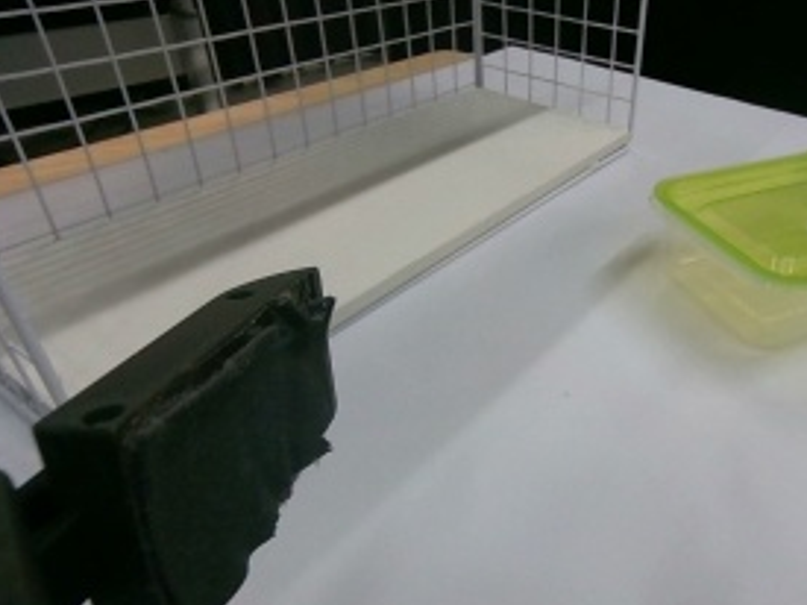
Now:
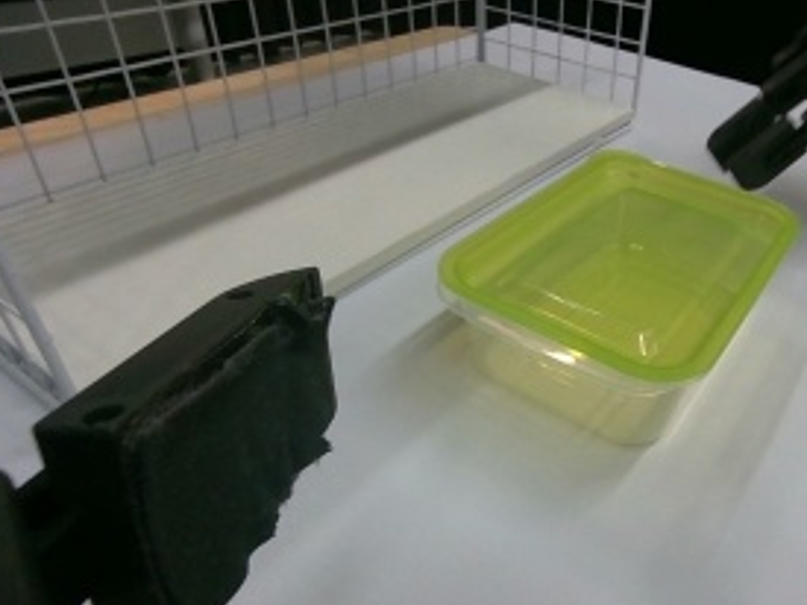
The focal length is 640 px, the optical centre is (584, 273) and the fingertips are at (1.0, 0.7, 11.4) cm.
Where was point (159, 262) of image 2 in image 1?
[165, 298]
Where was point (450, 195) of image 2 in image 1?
[450, 222]
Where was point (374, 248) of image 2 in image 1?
[377, 277]
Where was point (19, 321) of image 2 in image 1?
[27, 362]
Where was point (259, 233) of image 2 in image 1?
[263, 265]
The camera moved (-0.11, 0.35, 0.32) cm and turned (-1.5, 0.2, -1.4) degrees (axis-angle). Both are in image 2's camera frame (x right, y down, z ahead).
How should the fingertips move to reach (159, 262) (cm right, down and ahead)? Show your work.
Match in image 1: (165, 298)
Lens distortion: small
Corrected for the turn = (165, 298) rotated by (1.5, -0.2, 1.4) degrees = (162, 271)
Parallax in y = 271 − 262 = 9 px, too small to triangulate
Depth ≈ 28.3 cm
Right of the camera ≈ -19.0 cm
Down from the camera ≈ -0.5 cm
From the fingertips = (right, down, depth) − fingertips = (-19.0, -0.5, 28.3) − (1.0, 0.7, 11.4) = (-20.0, -1.2, 16.9) cm
Would the fingertips close on that exact spot? no
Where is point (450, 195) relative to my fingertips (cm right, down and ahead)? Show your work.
Match in image 1: (450, 222)
Lens distortion: small
Corrected for the turn = (450, 222) rotated by (1.5, -0.2, 1.4) degrees = (449, 202)
Parallax in y = 202 − 195 = 7 px, too small to triangulate
Depth ≈ 36.2 cm
Right of the camera = (x − centre x) × depth / focal length = (450 − 584) × 36.2 / 640 = -7.6 cm
Down from the camera = (y − centre y) × depth / focal length = (195 − 273) × 36.2 / 640 = -4.4 cm
From the fingertips = (right, down, depth) − fingertips = (-7.6, -4.4, 36.2) − (1.0, 0.7, 11.4) = (-8.6, -5.1, 24.8) cm
Would the fingertips close on that exact spot? no
